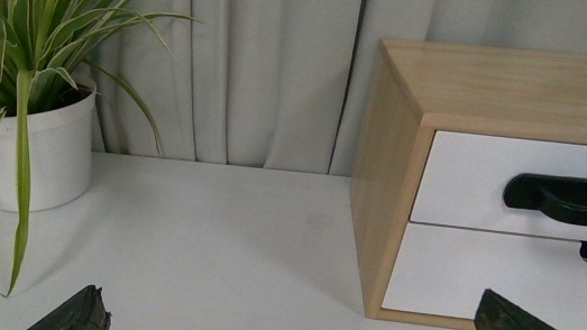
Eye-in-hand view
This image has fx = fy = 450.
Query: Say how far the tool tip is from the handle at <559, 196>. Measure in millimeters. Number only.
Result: 310
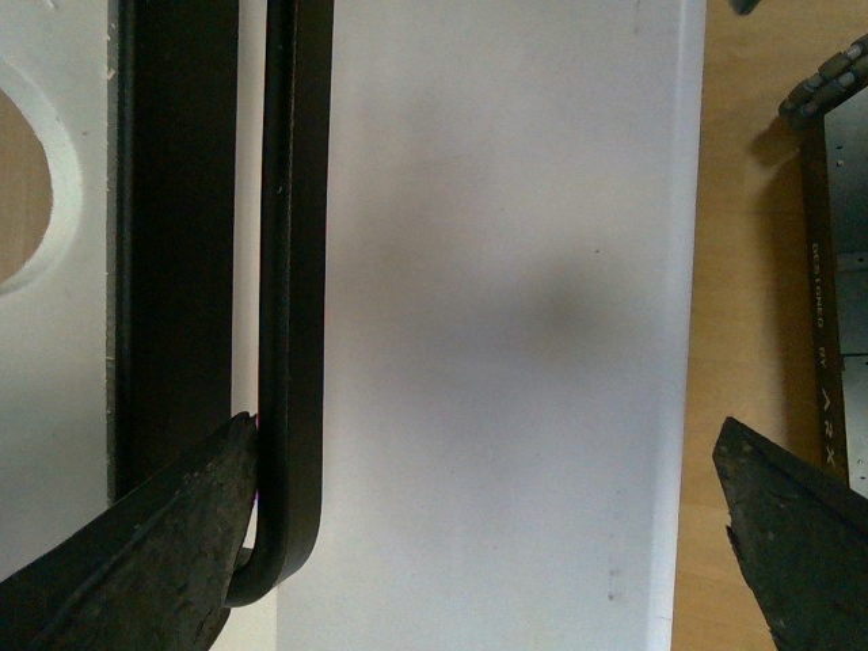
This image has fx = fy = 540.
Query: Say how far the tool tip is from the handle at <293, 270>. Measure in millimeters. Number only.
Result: 46
